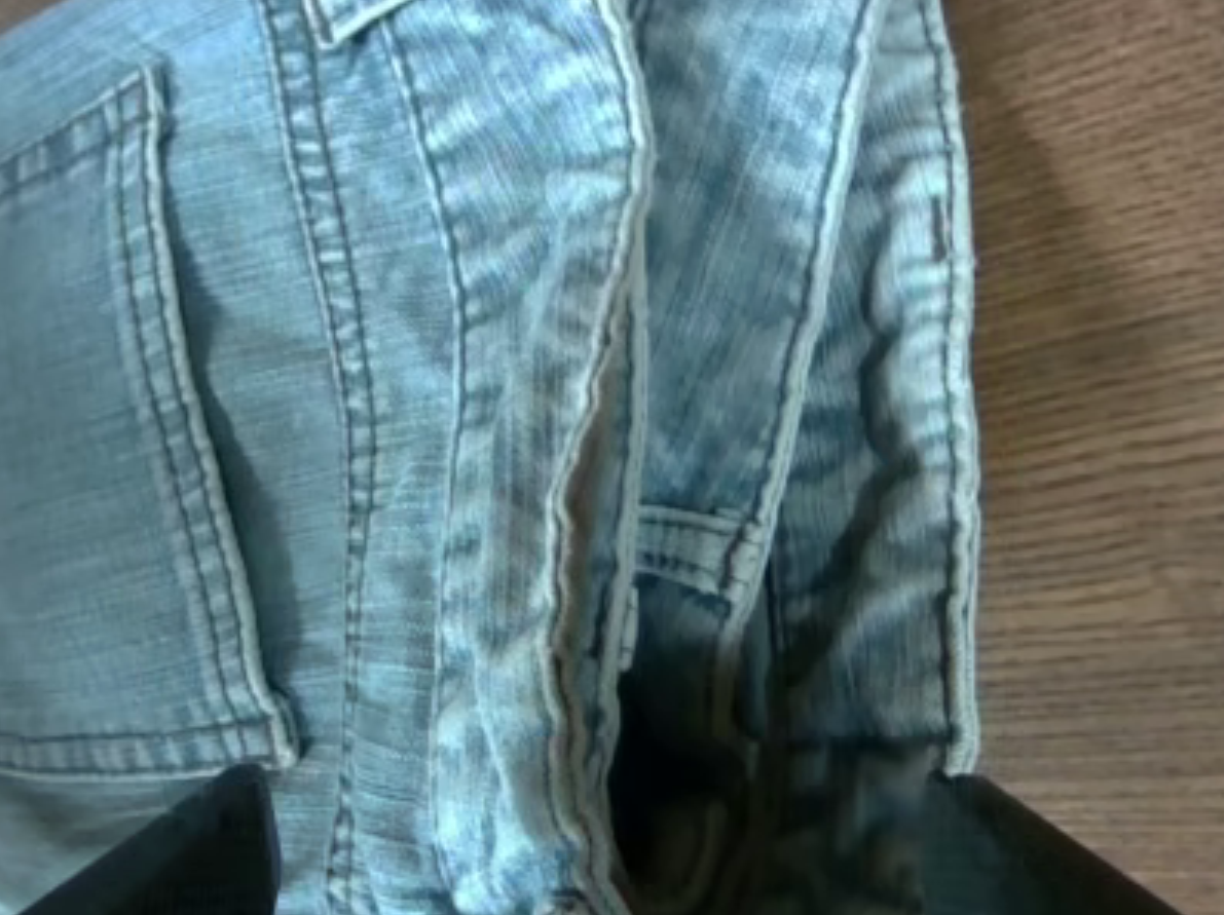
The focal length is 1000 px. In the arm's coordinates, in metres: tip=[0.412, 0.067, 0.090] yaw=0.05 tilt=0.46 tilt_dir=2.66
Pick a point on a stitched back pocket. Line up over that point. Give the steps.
Stitched back pocket: pixel (35, 442)
Spot straight below the gripper: (783, 602)
Gap right in the image ≈ -0.168 m
Gap up in the image ≈ 0.010 m
Image right, in the arm's axes = (cos(yaw), sin(yaw)) = (cos(0.05), sin(0.05)) = (0.999, 0.050)
Image up, in the arm's axes = (-sin(yaw), cos(yaw)) = (-0.050, 0.999)
Move = gap right × image right + gap up × image up = -0.168 × (0.999, 0.050) + 0.010 × (-0.050, 0.999) = (-0.168, 0.002) m
New position = tip + move = (0.412, 0.067) + (-0.168, 0.002) = (0.244, 0.069) m
Distance to move = √((-0.168)² + 0.002²) = 0.168 m
Lined up before moving (within 0.02 m)? 0.168 ≥ 0.02, so no
